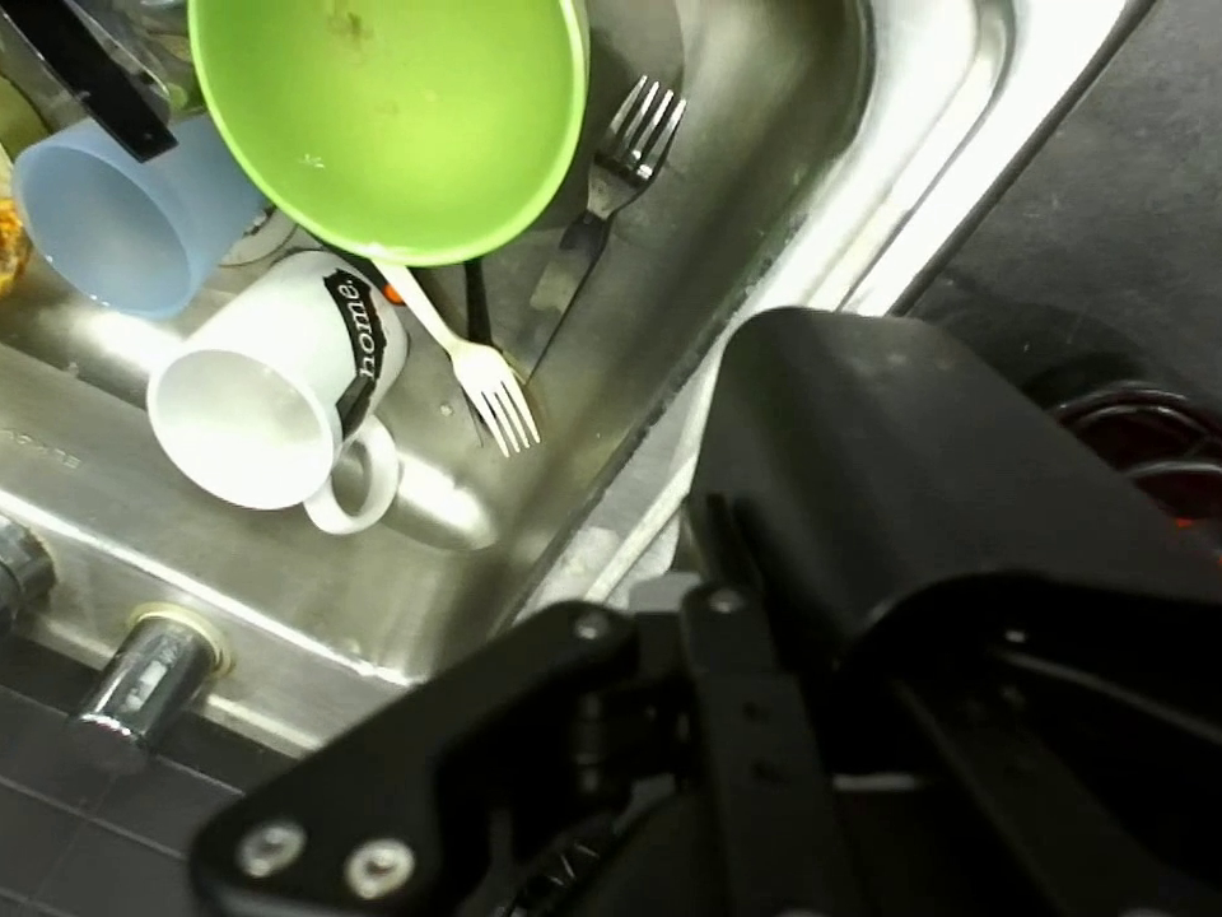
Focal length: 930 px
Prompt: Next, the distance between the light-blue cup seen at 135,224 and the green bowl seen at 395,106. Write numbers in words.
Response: Fourteen centimetres.

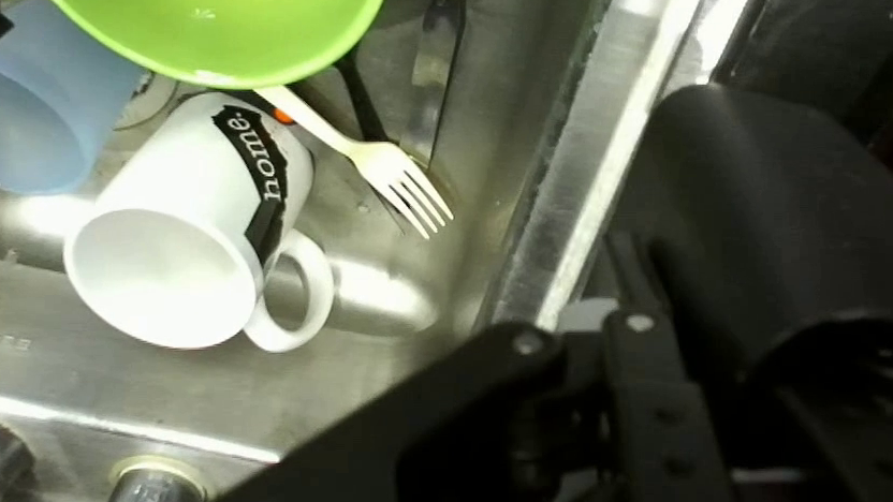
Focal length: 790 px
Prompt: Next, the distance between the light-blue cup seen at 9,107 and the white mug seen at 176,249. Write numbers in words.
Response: Eleven centimetres.

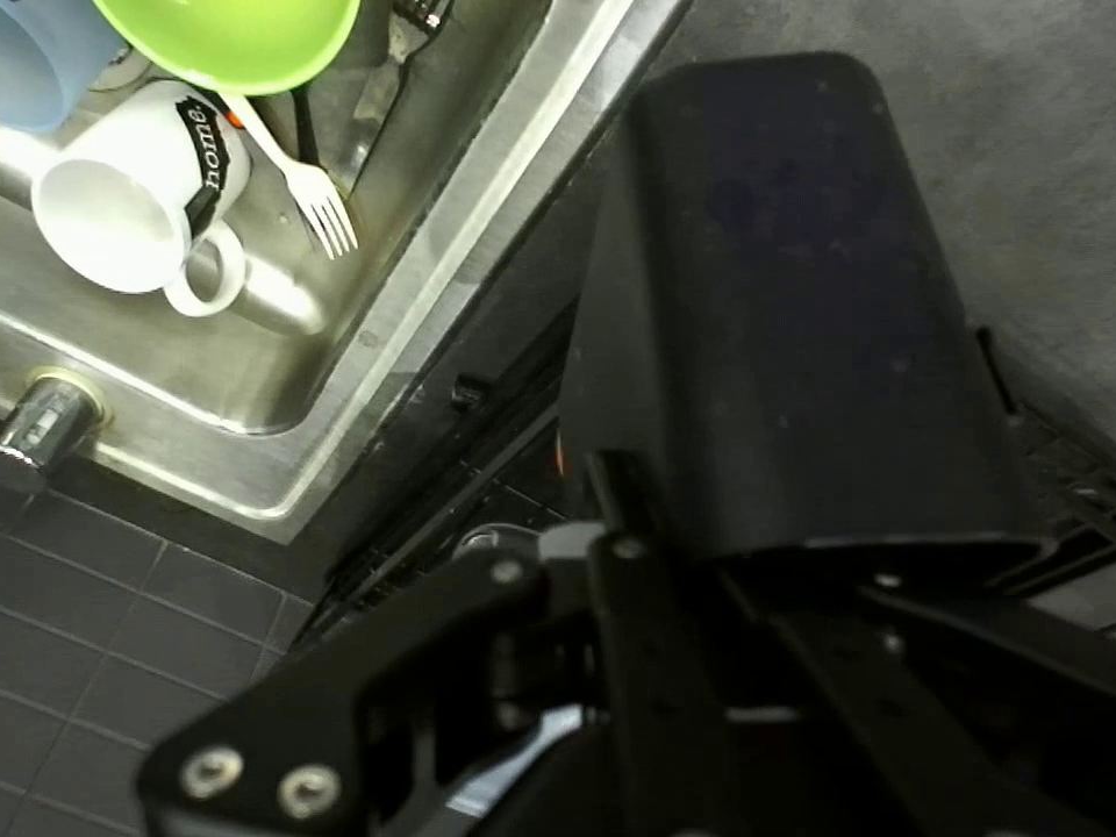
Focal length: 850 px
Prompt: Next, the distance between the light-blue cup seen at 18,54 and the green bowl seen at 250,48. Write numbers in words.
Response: Sixteen centimetres.

